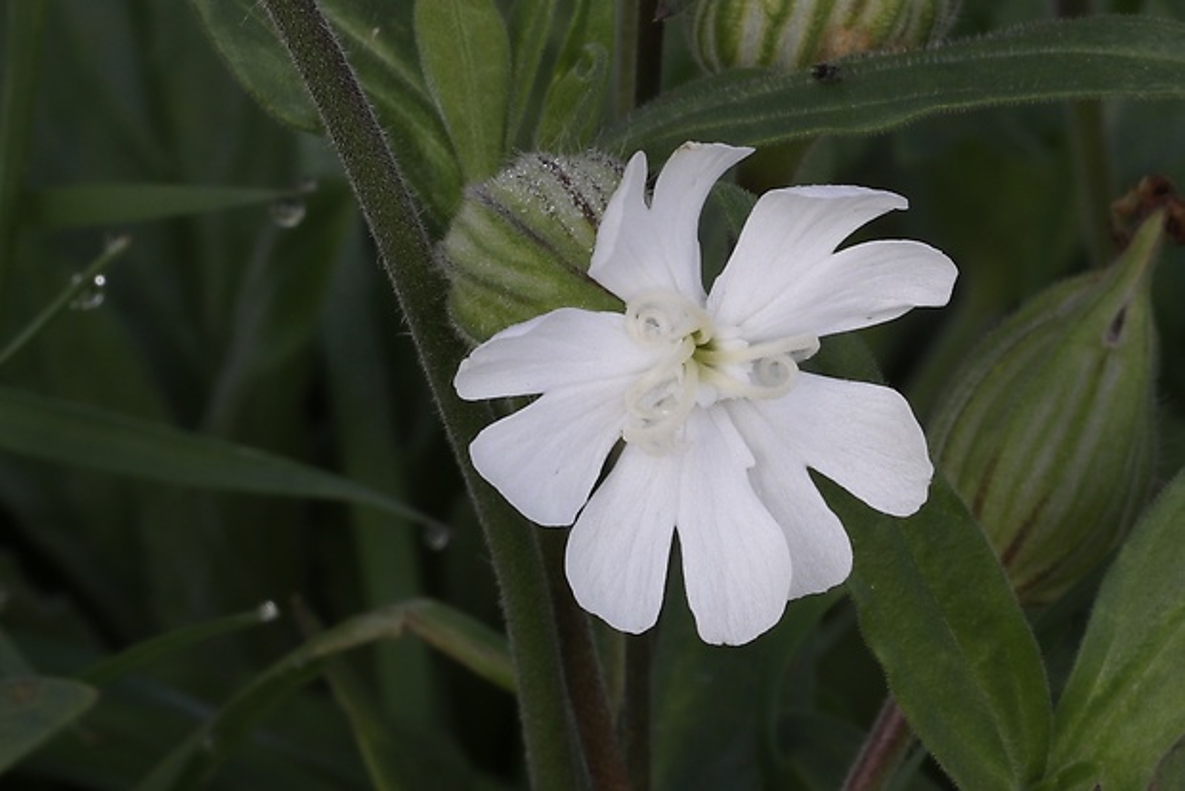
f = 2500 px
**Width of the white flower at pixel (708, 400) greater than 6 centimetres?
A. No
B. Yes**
A

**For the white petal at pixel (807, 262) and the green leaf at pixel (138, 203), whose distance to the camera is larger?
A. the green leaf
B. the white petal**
A

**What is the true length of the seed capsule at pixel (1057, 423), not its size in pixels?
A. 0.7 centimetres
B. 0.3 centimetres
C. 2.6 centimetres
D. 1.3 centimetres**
C

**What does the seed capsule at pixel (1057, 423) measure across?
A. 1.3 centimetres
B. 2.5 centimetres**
A

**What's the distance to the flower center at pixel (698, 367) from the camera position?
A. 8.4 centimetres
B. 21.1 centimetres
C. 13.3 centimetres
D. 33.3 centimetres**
C

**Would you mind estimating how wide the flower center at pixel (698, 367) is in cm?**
1.0 centimetres

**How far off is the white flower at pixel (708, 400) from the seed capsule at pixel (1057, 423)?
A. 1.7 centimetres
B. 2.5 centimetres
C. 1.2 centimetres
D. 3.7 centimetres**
D

